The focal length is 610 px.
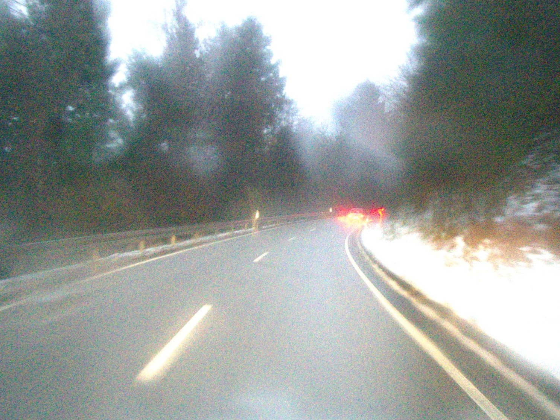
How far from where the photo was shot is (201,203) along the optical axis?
4486 centimetres

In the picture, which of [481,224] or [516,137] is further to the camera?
[516,137]

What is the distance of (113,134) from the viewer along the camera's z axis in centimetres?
5396

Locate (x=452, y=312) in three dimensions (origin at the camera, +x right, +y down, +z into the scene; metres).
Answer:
(2.51, 1.42, 8.72)

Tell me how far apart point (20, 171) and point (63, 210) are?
707 centimetres

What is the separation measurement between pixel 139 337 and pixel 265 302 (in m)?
3.01

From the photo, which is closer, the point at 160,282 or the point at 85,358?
the point at 85,358

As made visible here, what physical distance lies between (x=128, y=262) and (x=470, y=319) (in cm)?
1014

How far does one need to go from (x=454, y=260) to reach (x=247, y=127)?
45.7 metres

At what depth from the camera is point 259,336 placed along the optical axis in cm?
748

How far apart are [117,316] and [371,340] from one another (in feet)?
11.7

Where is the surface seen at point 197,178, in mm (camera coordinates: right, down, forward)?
(-6022, -2182, 44727)

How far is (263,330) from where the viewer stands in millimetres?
7680

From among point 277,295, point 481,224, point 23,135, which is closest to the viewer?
point 277,295

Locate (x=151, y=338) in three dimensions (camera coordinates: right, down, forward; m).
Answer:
(-1.48, 1.42, 7.13)

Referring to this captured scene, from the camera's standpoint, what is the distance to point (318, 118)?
7505 cm

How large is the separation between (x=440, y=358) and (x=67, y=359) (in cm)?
379

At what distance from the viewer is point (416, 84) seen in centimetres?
3686

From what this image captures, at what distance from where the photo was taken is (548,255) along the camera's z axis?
38.6 feet

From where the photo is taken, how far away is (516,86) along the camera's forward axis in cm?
1563

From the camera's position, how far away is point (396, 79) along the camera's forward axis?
3830 cm

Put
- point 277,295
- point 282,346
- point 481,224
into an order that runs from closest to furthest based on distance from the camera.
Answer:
point 282,346 < point 277,295 < point 481,224

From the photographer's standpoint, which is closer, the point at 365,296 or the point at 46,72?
the point at 365,296
